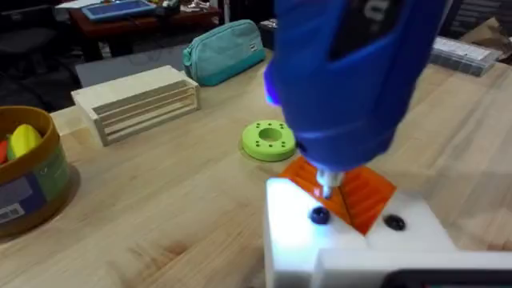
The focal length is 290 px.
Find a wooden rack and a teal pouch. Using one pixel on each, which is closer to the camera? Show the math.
Wooden rack: pixel (135, 101), depth ≈ 49.1 cm
Teal pouch: pixel (224, 49), depth ≈ 63.9 cm
Comparison: 49.1 < 63.9
Closer: wooden rack
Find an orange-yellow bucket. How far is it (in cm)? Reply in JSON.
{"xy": [32, 180], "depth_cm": 30.6}
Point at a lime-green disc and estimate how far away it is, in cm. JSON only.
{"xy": [269, 140], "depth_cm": 47.7}
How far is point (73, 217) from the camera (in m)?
0.351
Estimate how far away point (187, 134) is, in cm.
49.1
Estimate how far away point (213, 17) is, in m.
1.557
